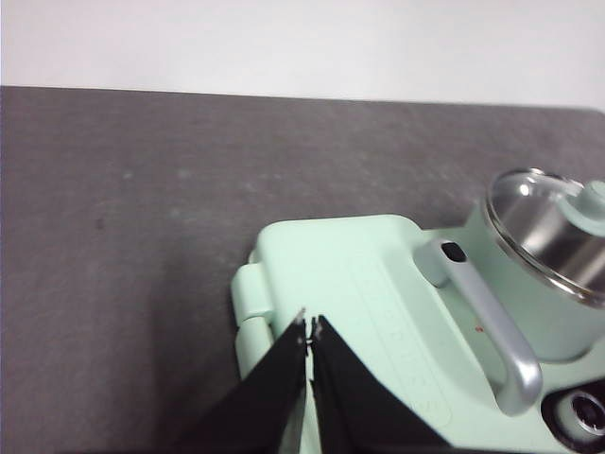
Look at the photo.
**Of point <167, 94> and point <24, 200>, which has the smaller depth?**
point <24, 200>

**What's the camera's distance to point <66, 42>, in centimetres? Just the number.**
56.7

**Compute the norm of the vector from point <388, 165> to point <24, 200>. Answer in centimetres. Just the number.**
46.7

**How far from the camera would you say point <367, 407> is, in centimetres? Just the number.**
7.6

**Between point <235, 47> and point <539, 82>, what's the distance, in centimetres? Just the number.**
63.4

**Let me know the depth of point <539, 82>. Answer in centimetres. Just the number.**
89.0

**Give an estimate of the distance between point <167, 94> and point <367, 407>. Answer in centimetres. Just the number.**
66.6

